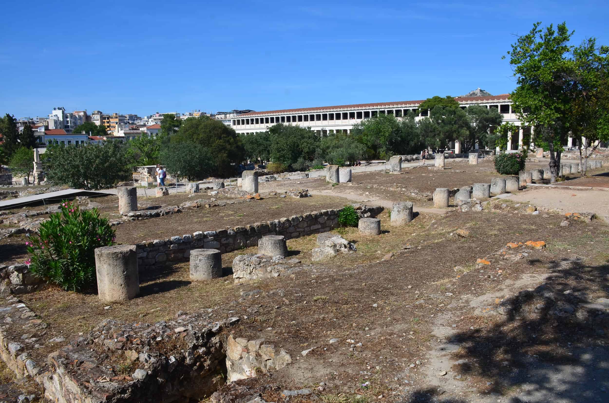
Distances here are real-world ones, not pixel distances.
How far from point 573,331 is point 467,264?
3.18 meters

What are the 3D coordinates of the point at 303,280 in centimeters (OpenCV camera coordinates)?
(-2, 138, 790)

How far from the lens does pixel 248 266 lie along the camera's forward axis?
937cm

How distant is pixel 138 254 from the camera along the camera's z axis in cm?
1027

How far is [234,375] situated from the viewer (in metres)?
5.63

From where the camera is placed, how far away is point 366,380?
14.4ft

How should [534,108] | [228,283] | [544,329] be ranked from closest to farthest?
[544,329]
[228,283]
[534,108]

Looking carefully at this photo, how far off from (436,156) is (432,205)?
46.5 ft

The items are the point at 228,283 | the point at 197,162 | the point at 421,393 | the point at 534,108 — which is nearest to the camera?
the point at 421,393

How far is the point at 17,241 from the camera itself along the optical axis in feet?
39.2

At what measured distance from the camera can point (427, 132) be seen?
158ft

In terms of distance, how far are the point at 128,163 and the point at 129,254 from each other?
74.6ft

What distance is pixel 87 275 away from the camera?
8.77 meters

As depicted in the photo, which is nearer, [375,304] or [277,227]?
[375,304]

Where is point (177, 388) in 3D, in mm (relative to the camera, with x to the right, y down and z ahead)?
(-1526, 2247, 5473)

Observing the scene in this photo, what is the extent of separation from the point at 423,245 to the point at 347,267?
2496 millimetres

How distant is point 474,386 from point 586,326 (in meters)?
1.89

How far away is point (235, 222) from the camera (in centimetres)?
1347

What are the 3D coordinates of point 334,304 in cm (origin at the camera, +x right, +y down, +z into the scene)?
(43, 147, 648)

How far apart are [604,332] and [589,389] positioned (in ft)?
4.16

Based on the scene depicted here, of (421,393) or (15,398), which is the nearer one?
(421,393)

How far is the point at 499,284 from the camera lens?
6.80 m

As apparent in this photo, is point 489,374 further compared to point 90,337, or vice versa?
point 90,337
